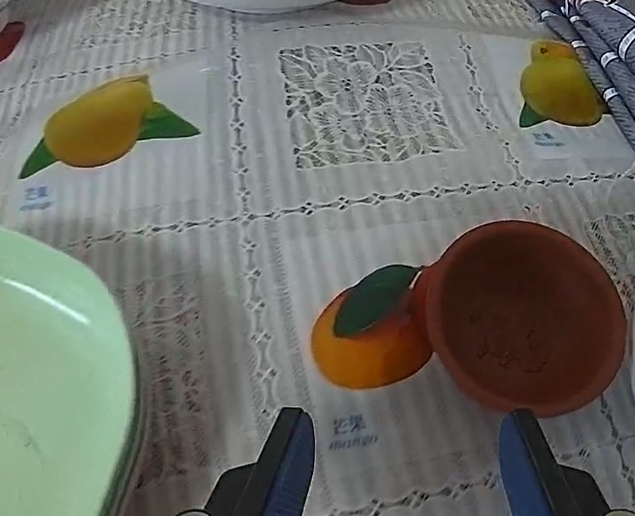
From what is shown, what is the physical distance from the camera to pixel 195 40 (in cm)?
28.2

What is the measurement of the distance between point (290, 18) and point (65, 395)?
0.237 metres

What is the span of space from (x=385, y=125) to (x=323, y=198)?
54 millimetres

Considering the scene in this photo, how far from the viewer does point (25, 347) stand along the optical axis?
17.2 centimetres

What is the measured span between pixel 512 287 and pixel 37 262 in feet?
0.557

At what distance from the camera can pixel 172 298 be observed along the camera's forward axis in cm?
20.0

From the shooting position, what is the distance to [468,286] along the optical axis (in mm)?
182

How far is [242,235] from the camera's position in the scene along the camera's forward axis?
0.215 meters

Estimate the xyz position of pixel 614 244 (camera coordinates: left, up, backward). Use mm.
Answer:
(-134, 7, -217)

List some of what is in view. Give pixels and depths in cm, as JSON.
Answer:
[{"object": "desk", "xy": [372, 118], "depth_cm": 25.3}]

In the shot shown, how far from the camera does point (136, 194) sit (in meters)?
0.226

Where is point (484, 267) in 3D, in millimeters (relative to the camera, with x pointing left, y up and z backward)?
(-59, -3, -184)

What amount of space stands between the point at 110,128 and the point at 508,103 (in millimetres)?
200

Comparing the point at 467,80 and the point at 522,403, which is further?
the point at 467,80

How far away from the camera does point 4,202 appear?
0.724 feet

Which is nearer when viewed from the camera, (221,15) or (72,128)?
(72,128)

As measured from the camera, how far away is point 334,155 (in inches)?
9.36

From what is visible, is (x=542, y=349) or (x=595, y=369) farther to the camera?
(x=542, y=349)
